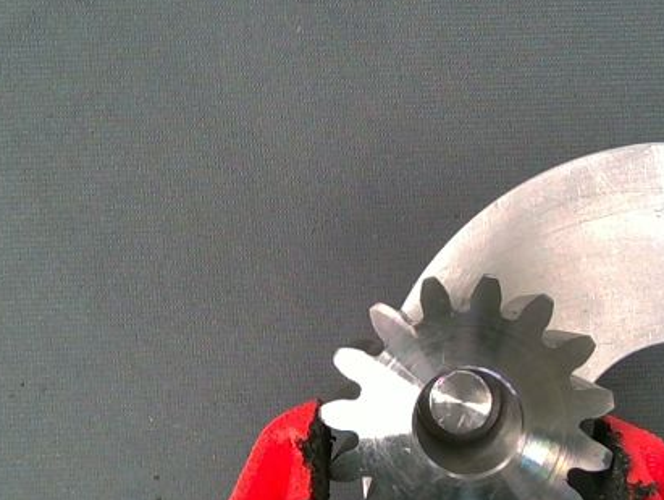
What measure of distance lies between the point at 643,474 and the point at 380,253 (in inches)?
2.99

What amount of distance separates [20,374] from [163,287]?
0.120 ft

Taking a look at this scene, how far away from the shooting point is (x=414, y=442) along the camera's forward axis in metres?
0.08

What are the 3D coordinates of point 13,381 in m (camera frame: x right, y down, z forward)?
(-0.069, 0.029, 0.144)

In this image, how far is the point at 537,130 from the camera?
0.453 ft

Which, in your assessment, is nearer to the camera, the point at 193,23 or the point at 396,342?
the point at 396,342

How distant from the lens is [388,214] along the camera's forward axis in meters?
0.14

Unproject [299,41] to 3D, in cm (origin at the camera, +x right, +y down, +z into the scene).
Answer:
(-0.7, -4.6, 14.4)

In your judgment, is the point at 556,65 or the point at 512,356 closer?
the point at 512,356

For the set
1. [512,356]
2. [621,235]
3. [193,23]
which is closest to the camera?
[512,356]

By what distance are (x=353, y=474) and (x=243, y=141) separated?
83 mm

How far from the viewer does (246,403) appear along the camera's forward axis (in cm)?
13.9

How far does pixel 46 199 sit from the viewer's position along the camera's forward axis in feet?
0.48

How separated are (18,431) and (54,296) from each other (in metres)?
0.03

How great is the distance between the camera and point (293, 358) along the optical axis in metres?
0.14

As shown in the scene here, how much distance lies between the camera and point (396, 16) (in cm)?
14.3

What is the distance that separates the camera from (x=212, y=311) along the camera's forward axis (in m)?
0.14

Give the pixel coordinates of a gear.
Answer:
(466, 419)
